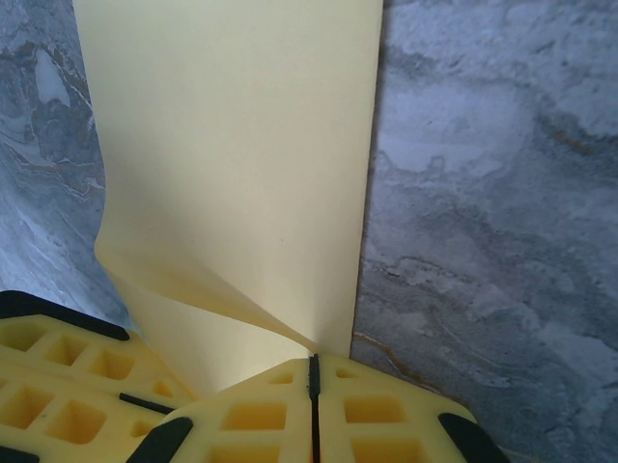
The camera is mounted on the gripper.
Q1. Guess how far the spot at (229, 172) is from the lens. Use mm. Return JSON.
A1. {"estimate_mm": 91}

Q2. Given 39 mm, is the spot at (238, 242) nearer the camera than that? Return JSON.
A2. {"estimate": false}

Q3. What is the distance between the camera and the spot at (431, 241)? Use mm. Return JSON.
A3. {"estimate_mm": 69}

Q4. Give me the direct distance from the spot at (424, 367) to the spot at (101, 176). Use mm. Return JSON.
A4. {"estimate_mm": 116}

